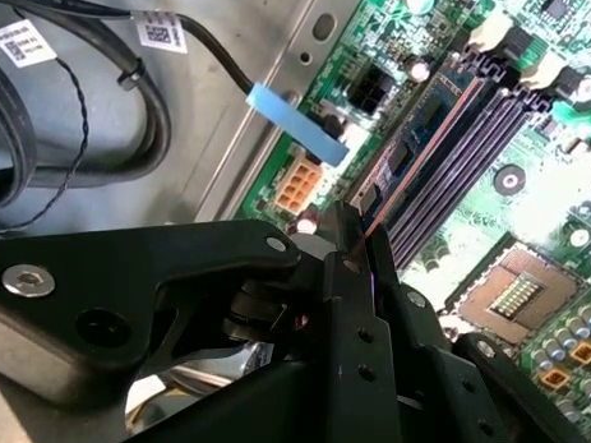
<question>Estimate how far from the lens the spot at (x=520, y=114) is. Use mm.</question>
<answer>The camera's distance to the spot at (x=520, y=114) comes out to 166 millimeters.</answer>
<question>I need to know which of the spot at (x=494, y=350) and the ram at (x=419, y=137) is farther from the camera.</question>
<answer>In this photo, of the spot at (x=494, y=350) and the ram at (x=419, y=137), the more distant one is the ram at (x=419, y=137).</answer>
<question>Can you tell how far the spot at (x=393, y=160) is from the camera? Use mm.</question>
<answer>The range from the camera to the spot at (x=393, y=160) is 167 millimeters.</answer>
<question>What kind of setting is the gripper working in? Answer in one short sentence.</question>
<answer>It is working over the inside of an electronics case with a metal chassis and a green circuit board.</answer>
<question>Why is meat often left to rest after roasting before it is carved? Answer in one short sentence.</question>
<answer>Resting helps the meat keep more of its juices when it is cut.</answer>
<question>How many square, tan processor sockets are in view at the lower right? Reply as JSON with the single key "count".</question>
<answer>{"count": 1}</answer>
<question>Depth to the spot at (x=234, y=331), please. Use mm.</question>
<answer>The picture puts the spot at (x=234, y=331) at a depth of 106 millimeters.</answer>
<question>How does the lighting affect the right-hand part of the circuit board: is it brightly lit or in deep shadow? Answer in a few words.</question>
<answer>Brightly lit, with some glare</answer>
